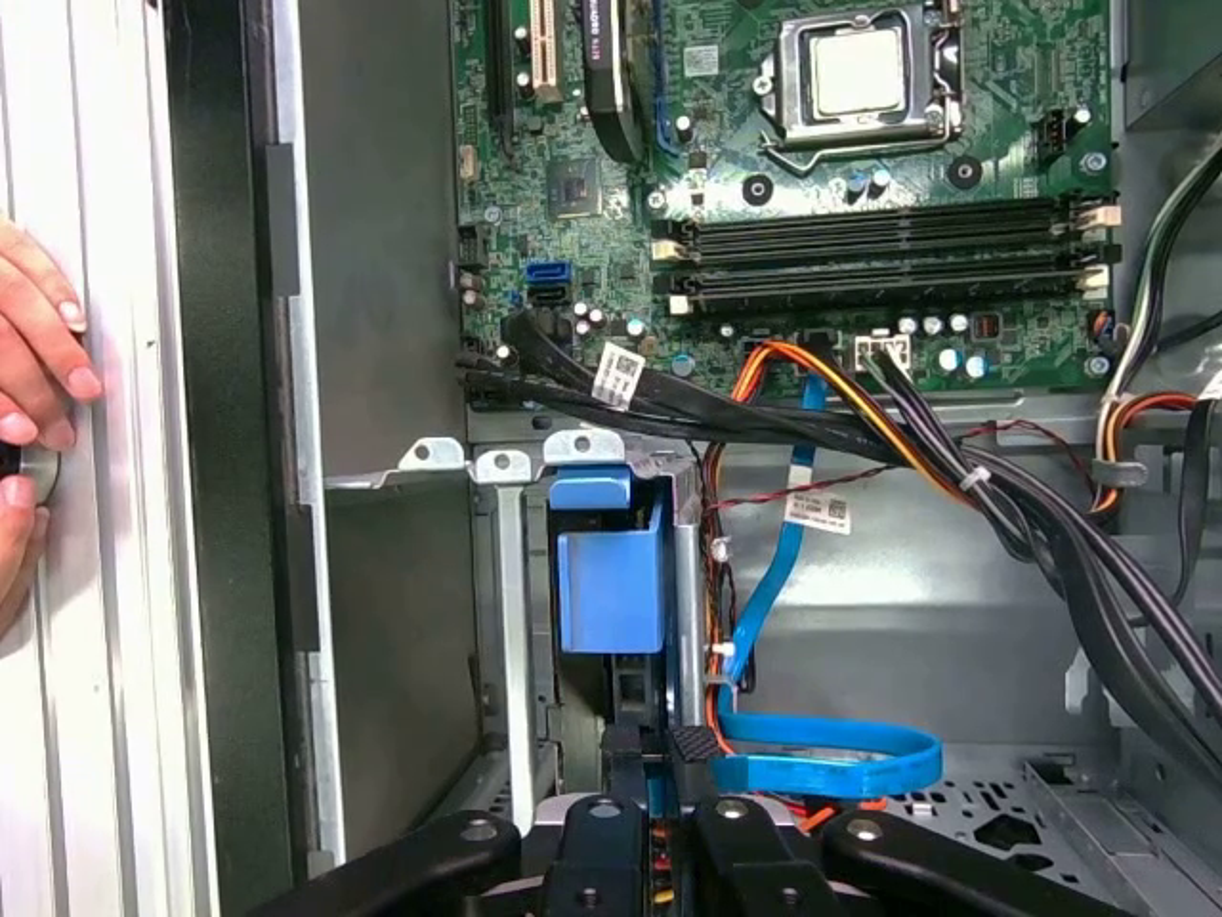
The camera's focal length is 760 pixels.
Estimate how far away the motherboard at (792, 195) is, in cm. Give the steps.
Real size ≈ 24.5 cm
Opposite edges: (459, 195), (1114, 195)
Size in the image = 1114 - 459 = 655 px
Distance from the camera = focal length · real size / size in the image = 760 · 24.5 / 655 = 28.4 cm
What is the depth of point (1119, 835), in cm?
24.7
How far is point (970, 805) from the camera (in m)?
0.28
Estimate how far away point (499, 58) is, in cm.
29.9
